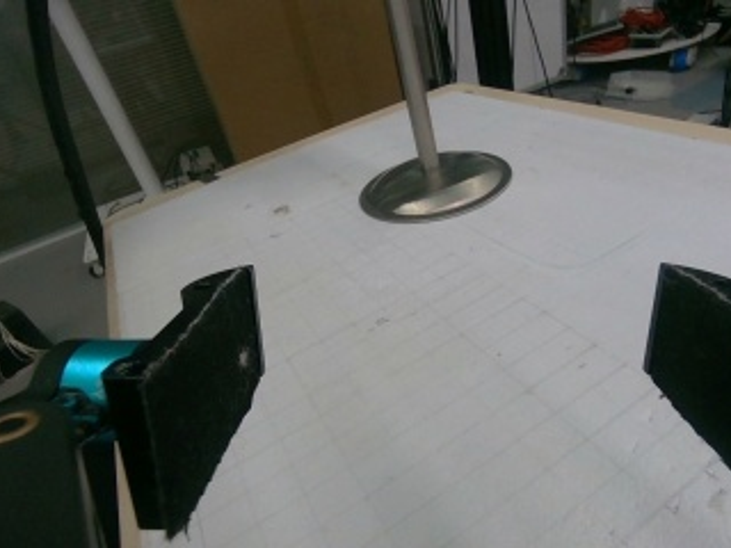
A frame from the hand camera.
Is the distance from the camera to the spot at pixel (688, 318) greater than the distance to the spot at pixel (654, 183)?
nope

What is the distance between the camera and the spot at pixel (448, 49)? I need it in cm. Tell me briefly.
Roughly 154.5 cm.

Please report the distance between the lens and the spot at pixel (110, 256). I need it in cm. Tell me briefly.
Around 54.6 cm.

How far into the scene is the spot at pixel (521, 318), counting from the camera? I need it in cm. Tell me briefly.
28.8 cm, roughly.

